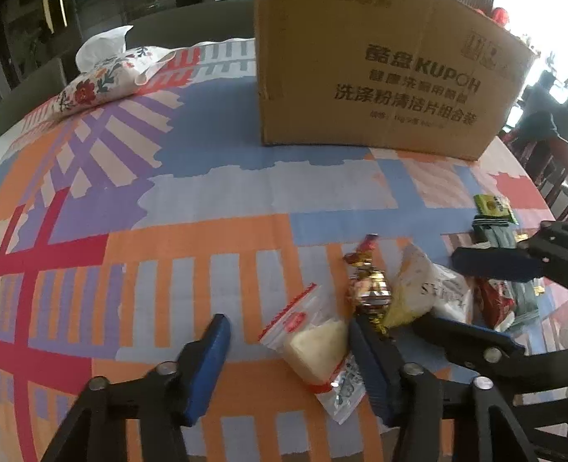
point-to-point distance pixel (386, 194)–the cardboard box at (383, 70): 0.09 metres
range pixel (86, 336) to the desk at (218, 181): 0.14 metres
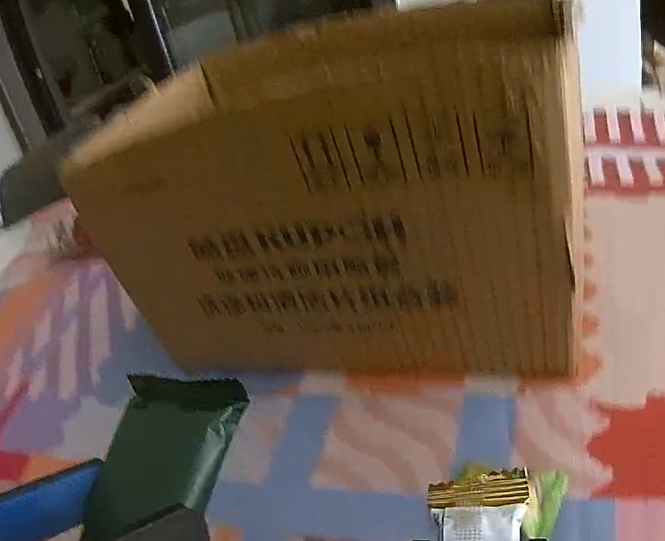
point-to-point distance pixel (28, 379)–pixel (193, 75): 0.28 metres
range pixel (193, 410) to pixel (209, 430): 0.01 metres
